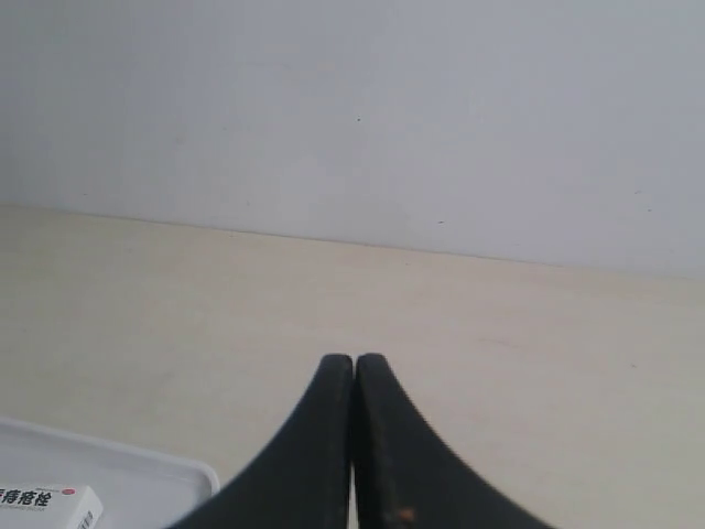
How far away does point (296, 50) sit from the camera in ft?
2.049

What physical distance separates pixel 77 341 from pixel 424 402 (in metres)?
0.401

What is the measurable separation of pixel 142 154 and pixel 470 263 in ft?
1.617

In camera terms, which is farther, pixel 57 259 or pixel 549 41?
pixel 57 259

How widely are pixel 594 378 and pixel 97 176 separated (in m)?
0.745

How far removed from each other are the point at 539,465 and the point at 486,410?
0.065 metres

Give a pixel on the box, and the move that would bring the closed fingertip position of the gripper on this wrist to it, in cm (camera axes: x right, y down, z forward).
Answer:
(50,508), offset (-22.9, 16.6, 29.3)

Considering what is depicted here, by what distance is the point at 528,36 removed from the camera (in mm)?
538

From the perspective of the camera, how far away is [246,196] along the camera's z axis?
0.774m

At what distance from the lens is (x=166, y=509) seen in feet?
1.439

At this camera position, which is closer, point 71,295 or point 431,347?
point 431,347

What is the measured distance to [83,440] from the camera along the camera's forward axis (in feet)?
1.650

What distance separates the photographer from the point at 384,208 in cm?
70.8

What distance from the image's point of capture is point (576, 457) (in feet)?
1.463

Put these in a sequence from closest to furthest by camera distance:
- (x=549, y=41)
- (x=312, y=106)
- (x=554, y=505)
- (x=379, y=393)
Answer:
1. (x=379, y=393)
2. (x=554, y=505)
3. (x=549, y=41)
4. (x=312, y=106)

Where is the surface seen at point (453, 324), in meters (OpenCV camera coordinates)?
(0.112, 0.088, 0.594)

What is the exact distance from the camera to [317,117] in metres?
0.664

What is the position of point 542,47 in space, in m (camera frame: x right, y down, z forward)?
(0.189, -0.193, 0.540)
